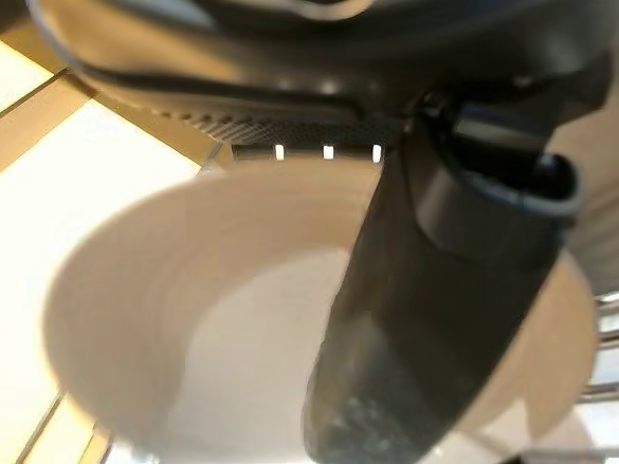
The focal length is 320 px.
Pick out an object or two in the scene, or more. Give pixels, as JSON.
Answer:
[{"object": "white plate", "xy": [193, 353]}]

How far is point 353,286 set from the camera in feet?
0.211

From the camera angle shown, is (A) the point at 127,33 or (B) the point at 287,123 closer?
(A) the point at 127,33

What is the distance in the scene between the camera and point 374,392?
0.068 metres

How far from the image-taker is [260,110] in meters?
0.066

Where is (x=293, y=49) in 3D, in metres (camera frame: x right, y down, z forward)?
(-0.002, -0.029, 0.052)

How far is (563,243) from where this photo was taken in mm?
45

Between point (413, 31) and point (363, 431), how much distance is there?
0.082m

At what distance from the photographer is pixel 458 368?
5.9 centimetres

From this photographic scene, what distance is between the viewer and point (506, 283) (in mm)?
49

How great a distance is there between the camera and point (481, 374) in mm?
59

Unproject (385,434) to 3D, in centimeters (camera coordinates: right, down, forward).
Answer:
(1.8, 4.8, 7.4)

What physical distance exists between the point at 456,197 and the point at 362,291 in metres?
0.026

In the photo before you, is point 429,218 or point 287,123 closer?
point 429,218

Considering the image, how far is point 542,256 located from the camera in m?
0.046

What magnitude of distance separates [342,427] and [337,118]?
72 millimetres
